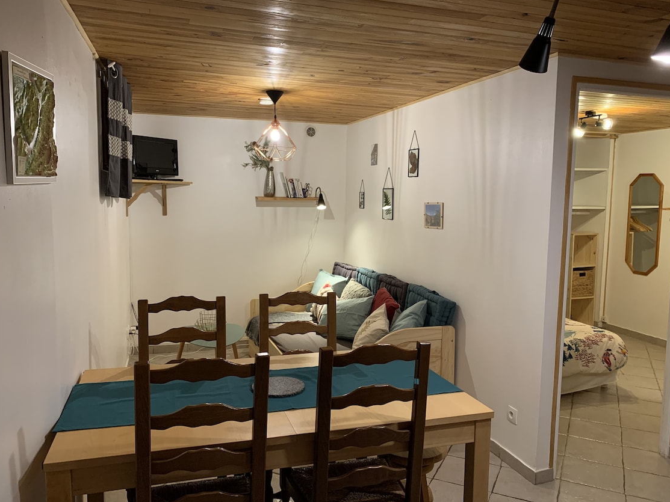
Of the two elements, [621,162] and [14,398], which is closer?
[14,398]

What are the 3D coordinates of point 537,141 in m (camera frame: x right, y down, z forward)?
(1.13, -0.61, 2.98)

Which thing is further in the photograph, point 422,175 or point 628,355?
point 628,355

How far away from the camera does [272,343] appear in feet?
14.9

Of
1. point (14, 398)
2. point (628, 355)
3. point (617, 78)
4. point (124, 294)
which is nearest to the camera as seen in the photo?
point (14, 398)

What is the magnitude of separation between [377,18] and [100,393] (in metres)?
1.94

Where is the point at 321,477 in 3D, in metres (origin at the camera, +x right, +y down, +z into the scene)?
(-0.05, 0.78, 1.84)

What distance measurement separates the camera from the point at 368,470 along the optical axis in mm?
1909

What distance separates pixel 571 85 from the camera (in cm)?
287

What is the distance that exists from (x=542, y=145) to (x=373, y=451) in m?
1.93

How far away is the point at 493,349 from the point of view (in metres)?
3.38

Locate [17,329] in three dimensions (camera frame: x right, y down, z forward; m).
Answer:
(-0.87, 0.22, 1.48)

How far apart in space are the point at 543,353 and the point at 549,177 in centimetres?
98

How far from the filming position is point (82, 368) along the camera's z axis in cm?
247

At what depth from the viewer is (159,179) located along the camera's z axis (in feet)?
17.1

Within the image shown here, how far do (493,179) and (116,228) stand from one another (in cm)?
278

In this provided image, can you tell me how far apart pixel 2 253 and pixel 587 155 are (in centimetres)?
632

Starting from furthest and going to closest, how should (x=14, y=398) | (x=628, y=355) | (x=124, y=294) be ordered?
(x=628, y=355) → (x=124, y=294) → (x=14, y=398)

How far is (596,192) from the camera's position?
631 centimetres

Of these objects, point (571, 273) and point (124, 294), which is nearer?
point (124, 294)

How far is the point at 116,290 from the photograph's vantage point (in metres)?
3.99

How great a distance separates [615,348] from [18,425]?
422 cm

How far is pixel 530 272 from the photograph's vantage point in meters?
3.04
